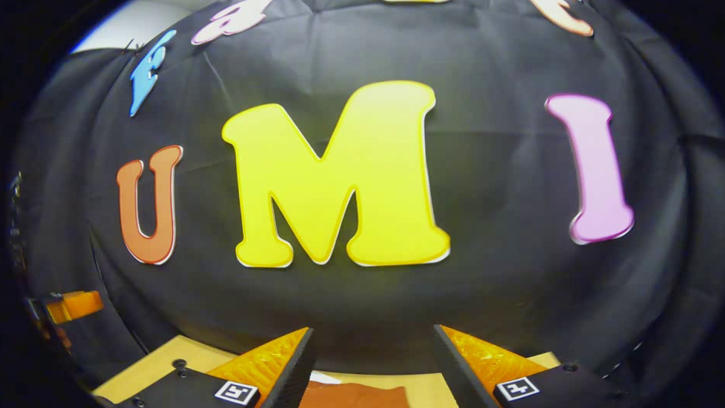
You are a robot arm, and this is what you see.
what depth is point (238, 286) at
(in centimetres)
40

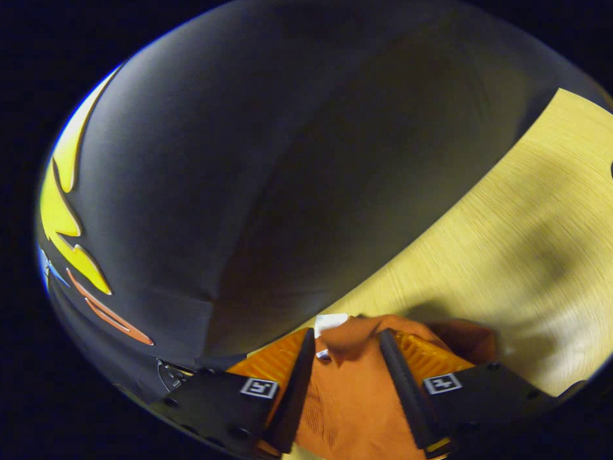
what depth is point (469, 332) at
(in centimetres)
12

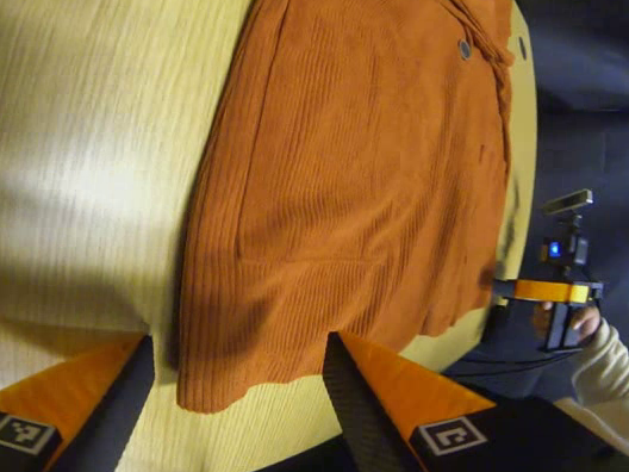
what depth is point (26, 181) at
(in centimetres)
11

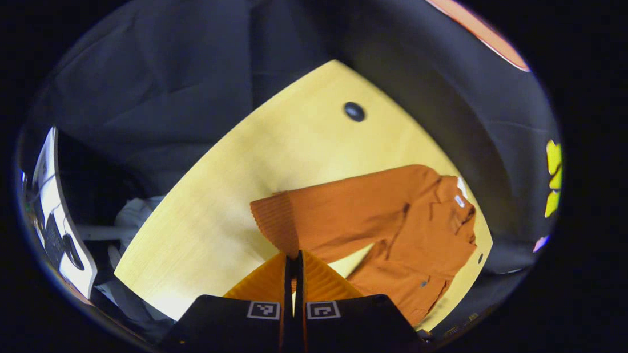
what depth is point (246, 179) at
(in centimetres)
26

